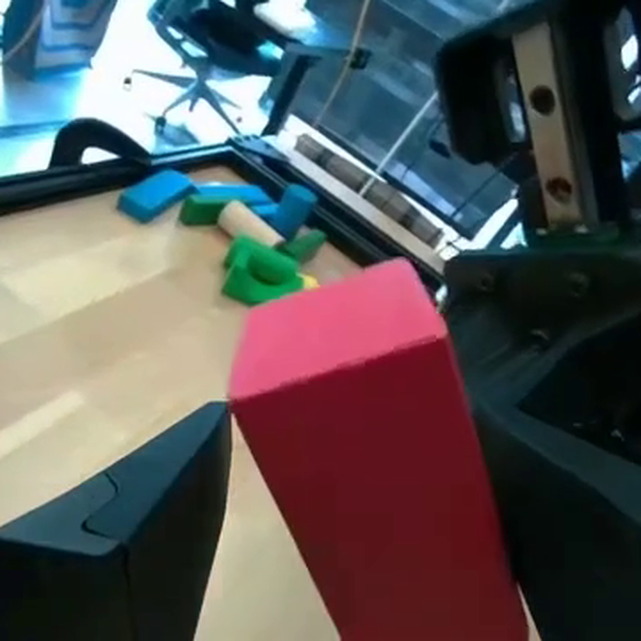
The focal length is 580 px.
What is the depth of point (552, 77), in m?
0.125
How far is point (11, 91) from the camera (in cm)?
240.4
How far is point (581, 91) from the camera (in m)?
0.125
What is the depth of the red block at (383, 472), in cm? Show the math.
Actual size ≈ 3.0 cm
Edges: (277, 505), (480, 443)
Size in pixels = √((480 − 277)² + (505 − 443)²) = 212 px
Depth = focal length × actual size ÷ size in pixels = 580 × 3.0 ÷ 212 = 8.2 cm
